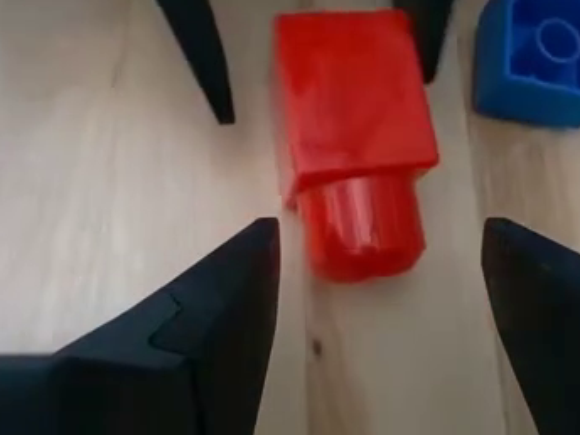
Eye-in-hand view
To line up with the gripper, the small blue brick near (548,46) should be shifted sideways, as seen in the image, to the left.
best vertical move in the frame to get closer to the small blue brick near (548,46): up
